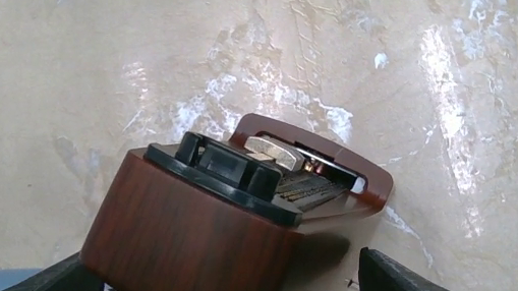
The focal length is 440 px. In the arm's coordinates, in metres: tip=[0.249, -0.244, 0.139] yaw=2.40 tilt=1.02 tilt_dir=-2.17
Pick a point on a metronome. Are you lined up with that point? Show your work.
Metronome: pixel (191, 245)
Spot straight below the gripper: (229, 259)
Error right in the image ≈ 0.012 m (measured in the arm's xy plane; from this camera angle, the point appears left of the landing spot)
Error up in the image ≈ 0.003 m
Image right, in the arm's axes = (cos(yaw), sin(yaw)) = (cos(2.40), sin(2.40)) = (-0.737, 0.675)
Image up, in the arm's axes = (-sin(yaw), cos(yaw)) = (-0.675, -0.737)
Move = error right × image right + error up × image up = 0.012 × (-0.737, 0.675) + 0.003 × (-0.675, -0.737) = (-0.011, 0.006) m
Target = tip + move = (0.249, -0.244) + (-0.011, 0.006) = (0.238, -0.238) m
Length of the move = √((-0.011)² + 0.006²) = 0.013 m
Lined up (within 0.02 m)? 0.013 < 0.02, so yes
